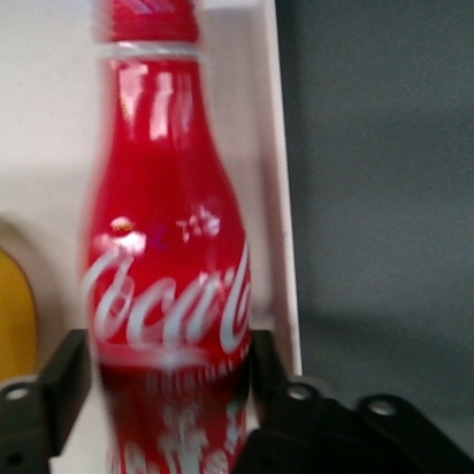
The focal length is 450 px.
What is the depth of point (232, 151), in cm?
16.8
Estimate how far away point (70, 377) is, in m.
0.125
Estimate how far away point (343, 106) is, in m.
0.154
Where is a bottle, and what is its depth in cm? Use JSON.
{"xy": [167, 269], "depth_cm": 12.3}
